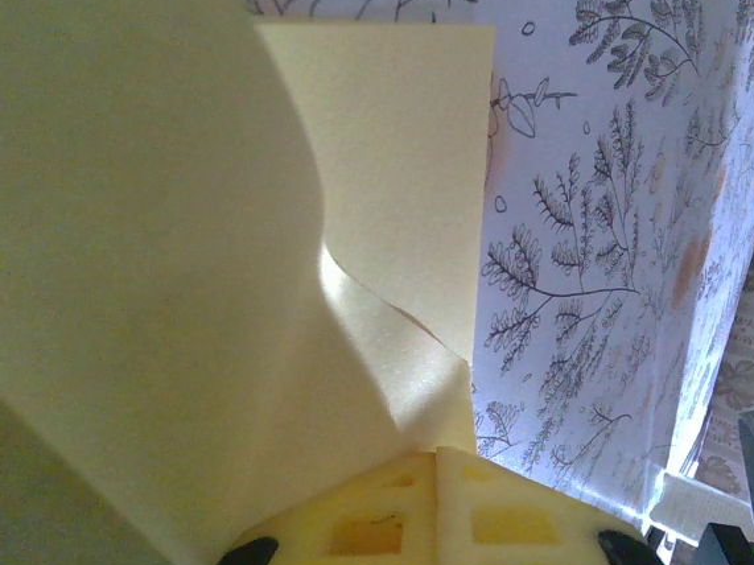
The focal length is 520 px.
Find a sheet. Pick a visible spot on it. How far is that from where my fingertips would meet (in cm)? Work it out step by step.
Where the fingertips would meet: at (436, 475), depth ≈ 9.4 cm
Sheet: at (198, 234), depth ≈ 4.9 cm
Ahead = object depth - fingertip depth = 4.9 - 9.4 = -4.5 cm
Right of the fingertips ≈ -2.4 cm
Down from the fingertips ≈ -3.9 cm
Total distance = √(ahead² + right² + down²) = √((-4.5)² + (-2.4)² + (-3.9)²) = 6.4 cm
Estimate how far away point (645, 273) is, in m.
0.194
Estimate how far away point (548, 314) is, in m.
0.128
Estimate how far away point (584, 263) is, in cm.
13.9
